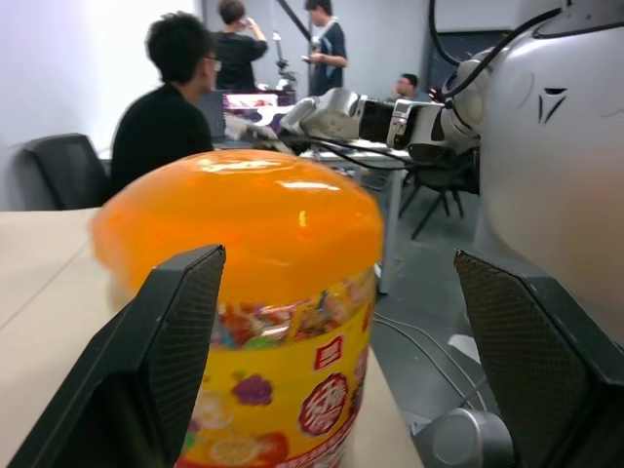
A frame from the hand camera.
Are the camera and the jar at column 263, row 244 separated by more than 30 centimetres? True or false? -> False.
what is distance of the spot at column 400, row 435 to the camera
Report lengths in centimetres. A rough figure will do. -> 31
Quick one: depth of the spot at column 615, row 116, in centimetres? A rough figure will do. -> 19
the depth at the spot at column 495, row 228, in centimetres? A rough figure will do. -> 29
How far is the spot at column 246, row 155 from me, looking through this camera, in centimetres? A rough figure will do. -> 19
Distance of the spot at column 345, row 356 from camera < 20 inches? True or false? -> True.
